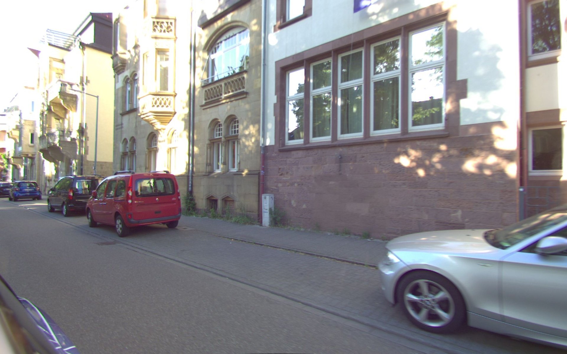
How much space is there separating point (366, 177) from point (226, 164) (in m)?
5.87

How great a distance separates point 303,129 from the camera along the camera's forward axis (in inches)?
384

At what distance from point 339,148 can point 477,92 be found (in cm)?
328

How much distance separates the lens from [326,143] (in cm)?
833

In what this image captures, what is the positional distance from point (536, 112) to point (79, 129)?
2679 cm

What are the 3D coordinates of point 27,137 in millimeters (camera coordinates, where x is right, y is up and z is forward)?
(-28125, 4213, 32909)

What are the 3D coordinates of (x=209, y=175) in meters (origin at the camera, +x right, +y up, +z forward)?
(-2.81, 0.04, 11.96)

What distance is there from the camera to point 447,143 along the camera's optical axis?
6.32 m

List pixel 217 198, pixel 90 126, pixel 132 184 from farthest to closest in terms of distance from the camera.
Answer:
pixel 90 126 → pixel 217 198 → pixel 132 184

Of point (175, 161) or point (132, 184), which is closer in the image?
point (132, 184)

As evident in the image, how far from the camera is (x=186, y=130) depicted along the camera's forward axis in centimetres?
1283

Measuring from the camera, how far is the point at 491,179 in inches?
228

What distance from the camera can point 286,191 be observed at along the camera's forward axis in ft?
30.4

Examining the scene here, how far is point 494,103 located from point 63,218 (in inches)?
618

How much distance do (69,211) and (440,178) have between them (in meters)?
14.0

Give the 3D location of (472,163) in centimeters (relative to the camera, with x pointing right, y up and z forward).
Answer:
(395, 24, 601)

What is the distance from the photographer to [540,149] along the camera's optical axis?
6775 millimetres

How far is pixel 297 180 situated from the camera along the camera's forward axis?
8.99 m

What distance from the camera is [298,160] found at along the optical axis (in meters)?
8.96

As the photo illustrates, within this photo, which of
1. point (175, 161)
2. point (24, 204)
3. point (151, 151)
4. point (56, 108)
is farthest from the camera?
point (56, 108)

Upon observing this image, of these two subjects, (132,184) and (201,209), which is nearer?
(132,184)

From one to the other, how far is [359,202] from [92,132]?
23.1m
